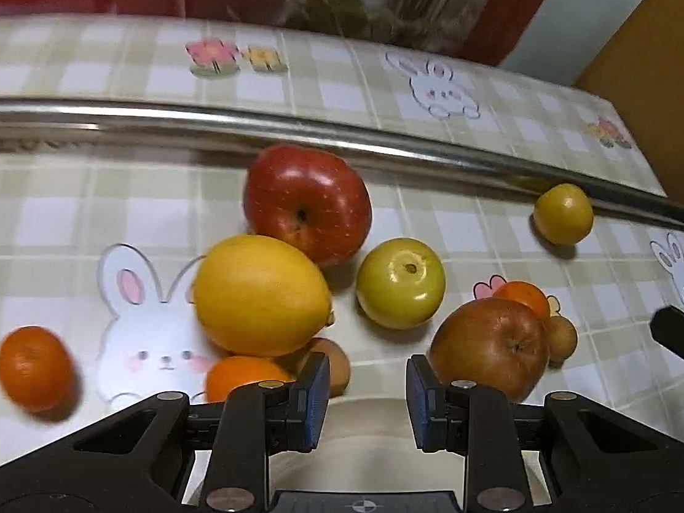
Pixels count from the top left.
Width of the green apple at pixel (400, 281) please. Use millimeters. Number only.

46

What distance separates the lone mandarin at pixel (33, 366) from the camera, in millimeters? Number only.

146

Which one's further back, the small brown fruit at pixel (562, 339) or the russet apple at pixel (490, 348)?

small brown fruit

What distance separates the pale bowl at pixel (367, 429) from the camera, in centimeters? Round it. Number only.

20

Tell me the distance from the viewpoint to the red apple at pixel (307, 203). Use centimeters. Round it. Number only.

21

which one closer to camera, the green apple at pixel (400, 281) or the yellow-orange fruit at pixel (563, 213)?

green apple

